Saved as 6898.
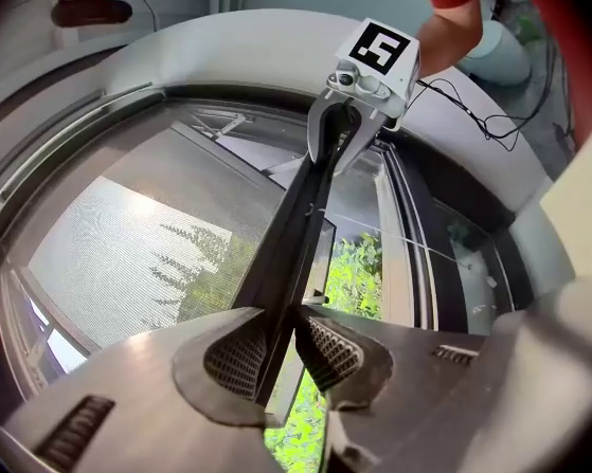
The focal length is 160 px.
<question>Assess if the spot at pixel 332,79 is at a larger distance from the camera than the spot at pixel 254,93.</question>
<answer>No.</answer>
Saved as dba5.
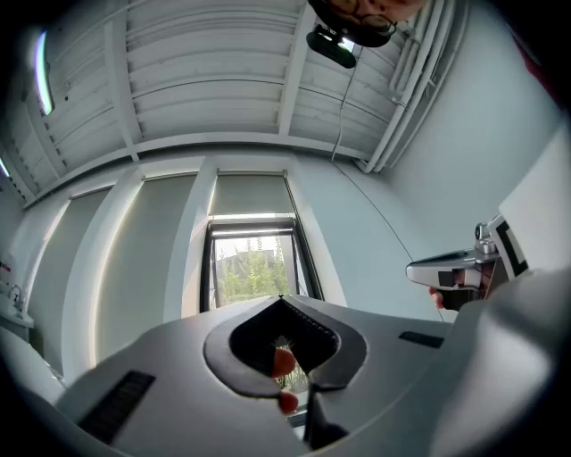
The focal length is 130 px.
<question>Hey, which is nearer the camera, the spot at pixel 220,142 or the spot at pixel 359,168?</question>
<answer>The spot at pixel 220,142.</answer>
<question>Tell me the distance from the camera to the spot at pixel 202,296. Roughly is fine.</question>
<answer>0.68 m.</answer>
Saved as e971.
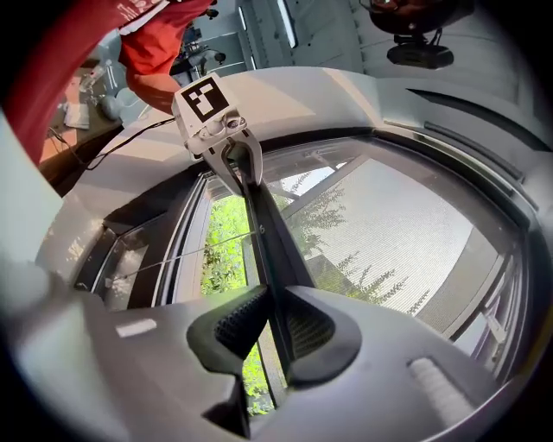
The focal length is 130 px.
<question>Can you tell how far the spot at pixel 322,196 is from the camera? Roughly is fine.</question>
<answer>0.56 m.</answer>
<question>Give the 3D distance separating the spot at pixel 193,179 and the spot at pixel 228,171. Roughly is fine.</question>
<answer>0.28 m.</answer>
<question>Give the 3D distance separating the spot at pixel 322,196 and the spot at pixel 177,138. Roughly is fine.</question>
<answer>0.59 m.</answer>
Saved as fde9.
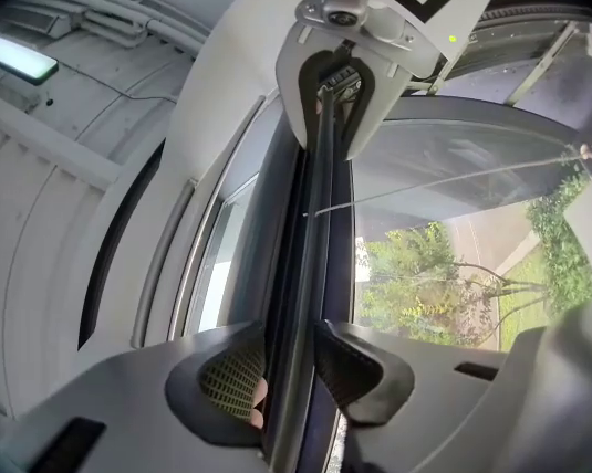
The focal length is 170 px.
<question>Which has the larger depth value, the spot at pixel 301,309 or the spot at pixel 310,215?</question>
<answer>The spot at pixel 310,215.</answer>
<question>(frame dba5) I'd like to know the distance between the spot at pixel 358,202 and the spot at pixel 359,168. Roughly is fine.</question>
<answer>0.90 m.</answer>
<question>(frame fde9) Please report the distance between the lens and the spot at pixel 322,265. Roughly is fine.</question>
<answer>0.15 m.</answer>
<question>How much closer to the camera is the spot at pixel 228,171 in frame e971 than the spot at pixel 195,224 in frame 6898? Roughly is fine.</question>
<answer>0.19 m.</answer>
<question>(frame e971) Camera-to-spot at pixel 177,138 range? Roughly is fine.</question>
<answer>0.31 m.</answer>
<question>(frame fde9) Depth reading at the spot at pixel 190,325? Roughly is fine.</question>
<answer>0.56 m.</answer>
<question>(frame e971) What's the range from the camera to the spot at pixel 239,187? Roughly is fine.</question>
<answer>0.22 m.</answer>
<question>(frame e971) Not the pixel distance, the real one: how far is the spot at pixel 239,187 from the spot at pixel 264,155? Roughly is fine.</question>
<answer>0.26 m.</answer>
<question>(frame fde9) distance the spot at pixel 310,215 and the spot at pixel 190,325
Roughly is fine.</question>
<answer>0.70 m.</answer>
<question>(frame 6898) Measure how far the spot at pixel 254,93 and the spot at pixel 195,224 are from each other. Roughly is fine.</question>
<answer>0.41 m.</answer>
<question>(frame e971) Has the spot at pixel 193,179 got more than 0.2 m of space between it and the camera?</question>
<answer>Yes.</answer>
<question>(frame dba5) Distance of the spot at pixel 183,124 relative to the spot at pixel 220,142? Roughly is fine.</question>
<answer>0.47 m.</answer>
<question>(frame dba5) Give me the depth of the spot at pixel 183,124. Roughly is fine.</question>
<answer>1.03 m.</answer>
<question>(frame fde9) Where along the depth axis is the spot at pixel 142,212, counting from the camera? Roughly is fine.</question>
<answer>0.57 m.</answer>
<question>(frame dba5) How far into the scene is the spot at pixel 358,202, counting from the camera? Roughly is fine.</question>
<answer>1.12 m.</answer>
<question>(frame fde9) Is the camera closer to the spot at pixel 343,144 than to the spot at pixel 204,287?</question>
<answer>Yes.</answer>
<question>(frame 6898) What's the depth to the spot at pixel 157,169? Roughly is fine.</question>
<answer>0.36 m.</answer>
